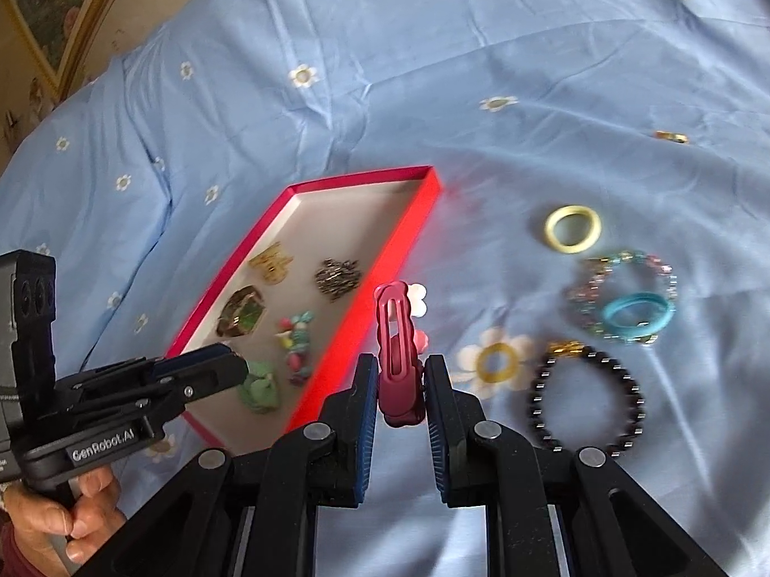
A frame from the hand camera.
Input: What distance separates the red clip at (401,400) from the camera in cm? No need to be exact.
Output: 11
